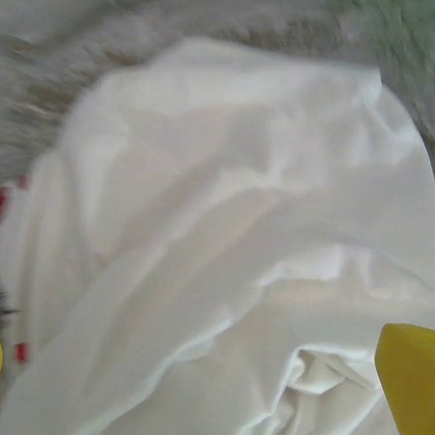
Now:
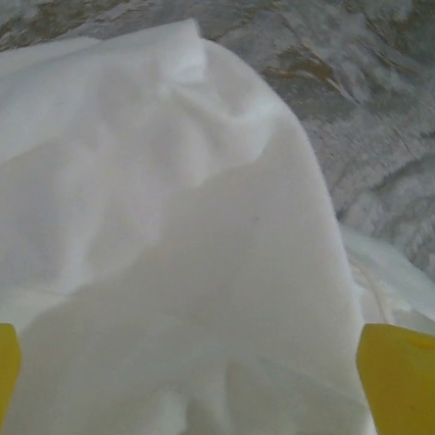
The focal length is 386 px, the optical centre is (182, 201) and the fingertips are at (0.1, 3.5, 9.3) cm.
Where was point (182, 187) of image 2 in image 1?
[342, 163]
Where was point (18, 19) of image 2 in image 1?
[232, 29]
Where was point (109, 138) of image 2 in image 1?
[303, 117]
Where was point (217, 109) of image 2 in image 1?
[381, 124]
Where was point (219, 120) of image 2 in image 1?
[383, 130]
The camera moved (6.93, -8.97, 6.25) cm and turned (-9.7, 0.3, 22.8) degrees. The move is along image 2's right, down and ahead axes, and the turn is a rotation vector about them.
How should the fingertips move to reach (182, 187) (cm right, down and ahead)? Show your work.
In image 1: (342, 163)
Lens distortion: small
Without the rotation = (342, 163) rotated by (9.7, -0.3, -22.8) degrees = (305, 35)
Disparity in y = 35 - 187 = -152 px
Pixels from centre = 35 - 201 = -166 px
Depth = (focal length * move down - pixels from centre * move ahead) / disparity = (386 * (-8.97) - (-166) * 6.25) / (-152) = (-3462.42 - (-1037.5)) / (-152) = -2424.92 / (-152) = 16.0 cm
Right of the camera = (x - centre x) * depth / focal length = (182 - 182) * 16.0 / 386 = 0.0 cm
Down from the camera = (y - centre y) * depth / focal length = (187 - 201) * 16.0 / 386 = -0.6 cm
Offset = (right, down, depth) - fingertips = (0.0, -0.6, 16.0) - (0.1, 3.5, 9.3) = (-0.1, -4.1, 6.7) cm
Between the fingers? no
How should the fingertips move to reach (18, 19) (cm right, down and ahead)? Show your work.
In image 1: (232, 29)
Lens distortion: small
Without the rotation = (232, 29) rotated by (9.7, -0.3, -22.8) degrees = (144, -61)
Disparity in x = 144 - 18 = 126 px
Pixels from centre = 144 - 182 = -38 px
Depth = (focal length * move right - pixels from centre * move ahead) / disparity = (386 * 6.93 - (-38) * 6.25) / 126 = (2674.98 - (-237.5)) / 126 = 2912.48 / 126 = 23.1 cm
Right of the camera: about -9.9 cm
Down from the camera: about -11.1 cm
Offset = (right, down, depth) - fingertips = (-9.9, -11.1, 23.1) - (0.1, 3.5, 9.3) = (-10.0, -14.6, 13.8) cm
Between the fingers? no
